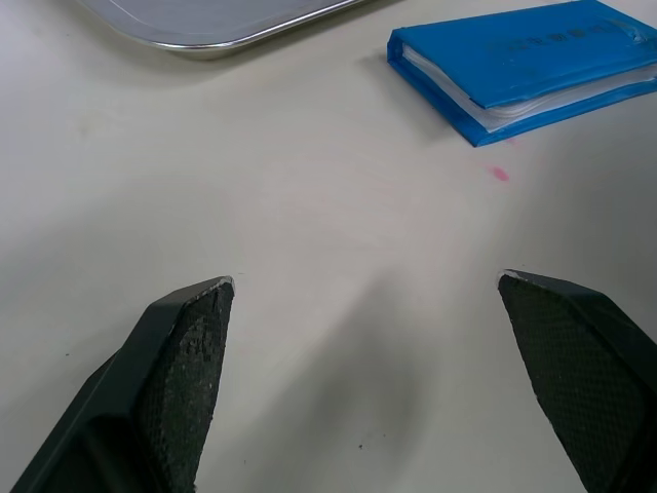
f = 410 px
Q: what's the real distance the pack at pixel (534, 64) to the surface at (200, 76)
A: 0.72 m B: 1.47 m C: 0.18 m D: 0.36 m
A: C
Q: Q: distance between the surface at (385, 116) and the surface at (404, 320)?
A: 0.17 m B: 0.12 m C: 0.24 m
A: B
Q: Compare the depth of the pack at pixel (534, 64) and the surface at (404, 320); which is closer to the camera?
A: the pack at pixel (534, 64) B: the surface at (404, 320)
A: B
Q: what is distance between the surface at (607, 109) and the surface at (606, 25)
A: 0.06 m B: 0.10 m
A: A
